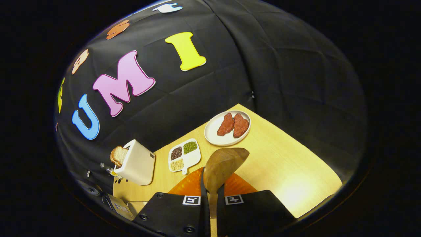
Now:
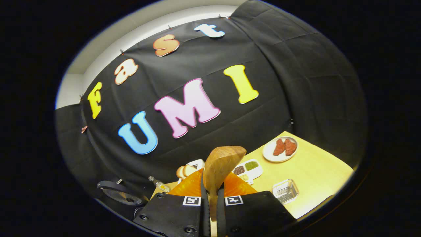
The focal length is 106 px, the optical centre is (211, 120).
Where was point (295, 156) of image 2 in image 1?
[245, 139]
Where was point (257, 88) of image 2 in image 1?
[206, 54]
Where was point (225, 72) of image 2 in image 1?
[166, 40]
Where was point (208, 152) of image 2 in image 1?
[146, 131]
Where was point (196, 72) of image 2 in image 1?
[135, 45]
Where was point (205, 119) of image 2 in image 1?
[139, 91]
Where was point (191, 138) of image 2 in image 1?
[129, 115]
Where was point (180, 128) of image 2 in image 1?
[115, 105]
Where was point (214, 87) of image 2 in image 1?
[151, 56]
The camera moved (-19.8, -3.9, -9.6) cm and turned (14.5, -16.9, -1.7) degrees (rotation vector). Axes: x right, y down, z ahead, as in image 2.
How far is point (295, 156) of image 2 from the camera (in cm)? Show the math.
Match in image 1: (245, 139)
Lens distortion: too large to triangulate
Depth by eye ~ 37.4 cm
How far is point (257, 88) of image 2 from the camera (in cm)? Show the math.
Match in image 1: (206, 54)
Lens distortion: too large to triangulate
Depth by eye ~ 72.4 cm
